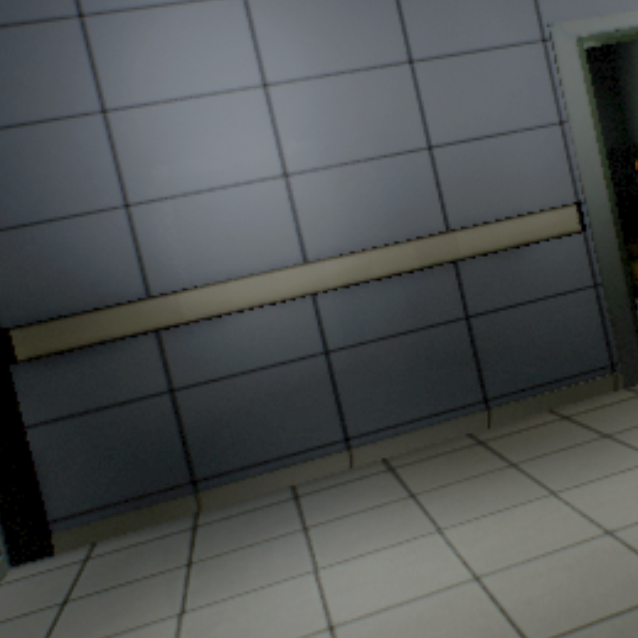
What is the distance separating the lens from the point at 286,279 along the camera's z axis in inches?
167

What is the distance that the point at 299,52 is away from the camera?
13.9 ft

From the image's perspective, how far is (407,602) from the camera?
2.64 metres

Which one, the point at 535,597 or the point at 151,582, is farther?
the point at 151,582

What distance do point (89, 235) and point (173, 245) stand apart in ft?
1.32

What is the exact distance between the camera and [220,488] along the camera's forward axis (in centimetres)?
431

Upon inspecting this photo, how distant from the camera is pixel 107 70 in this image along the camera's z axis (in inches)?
163

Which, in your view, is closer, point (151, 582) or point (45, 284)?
point (151, 582)

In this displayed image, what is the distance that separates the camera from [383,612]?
103 inches

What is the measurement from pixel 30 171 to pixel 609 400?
3297mm

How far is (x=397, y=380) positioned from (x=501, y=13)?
218 cm

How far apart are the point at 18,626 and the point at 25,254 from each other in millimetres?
1722

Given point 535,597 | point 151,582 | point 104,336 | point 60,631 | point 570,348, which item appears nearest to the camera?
point 535,597

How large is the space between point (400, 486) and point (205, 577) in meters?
0.99

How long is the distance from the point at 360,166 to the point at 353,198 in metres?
0.18

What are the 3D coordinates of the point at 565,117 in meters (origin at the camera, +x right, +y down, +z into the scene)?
(1.45, -1.19, 4.39)

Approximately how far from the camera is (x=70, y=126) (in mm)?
4142

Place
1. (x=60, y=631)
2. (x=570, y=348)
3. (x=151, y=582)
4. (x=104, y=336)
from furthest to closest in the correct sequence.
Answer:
(x=570, y=348), (x=104, y=336), (x=151, y=582), (x=60, y=631)

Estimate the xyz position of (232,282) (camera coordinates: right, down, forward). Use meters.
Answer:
(-0.42, -0.21, 4.21)

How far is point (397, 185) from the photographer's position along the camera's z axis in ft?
14.2

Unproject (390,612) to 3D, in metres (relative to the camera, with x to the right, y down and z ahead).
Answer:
(0.25, 0.94, 2.61)

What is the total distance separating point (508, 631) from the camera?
89.6 inches

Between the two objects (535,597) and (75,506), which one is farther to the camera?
(75,506)
